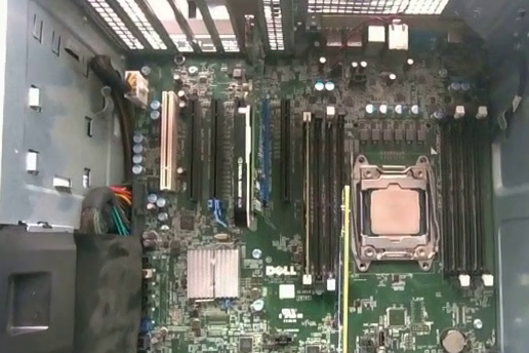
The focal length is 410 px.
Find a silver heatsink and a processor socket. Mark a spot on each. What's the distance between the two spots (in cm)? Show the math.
Silver heatsink: at (212, 267), depth ≈ 34.7 cm
Processor socket: at (395, 221), depth ≈ 35.7 cm
Gap in the image plane ≈ 16.2 cm
Depth gap = 35.7 − 34.7 = 1.0 cm
Distance = √(gap in the image plane² + depth gap²) = √(16.2² + 1.0²) = 16.2 cm
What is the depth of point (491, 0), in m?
0.29
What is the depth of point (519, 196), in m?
0.33
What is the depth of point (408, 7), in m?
0.33
